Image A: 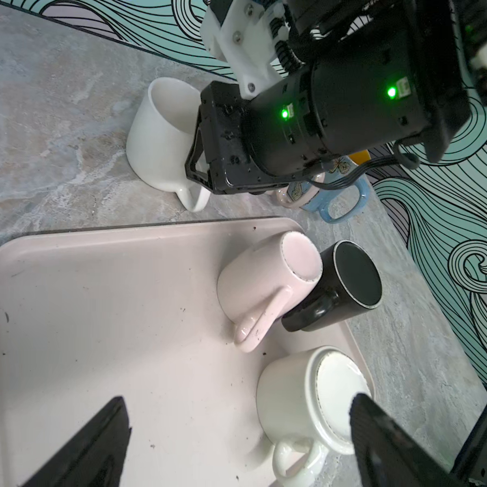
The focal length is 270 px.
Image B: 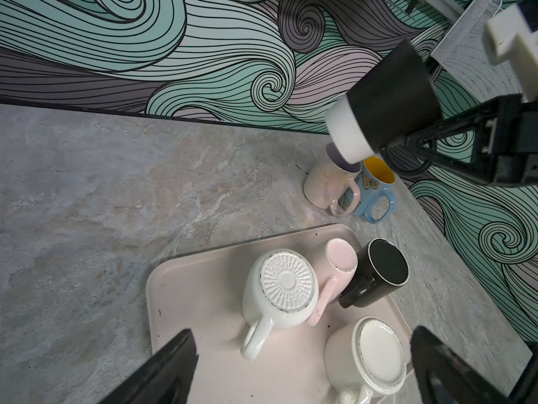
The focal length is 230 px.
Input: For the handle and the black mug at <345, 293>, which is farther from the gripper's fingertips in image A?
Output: the black mug
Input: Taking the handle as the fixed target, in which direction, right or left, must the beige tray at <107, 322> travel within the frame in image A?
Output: right
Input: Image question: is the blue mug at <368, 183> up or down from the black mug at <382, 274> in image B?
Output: up
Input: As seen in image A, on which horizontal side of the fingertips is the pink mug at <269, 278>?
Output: right
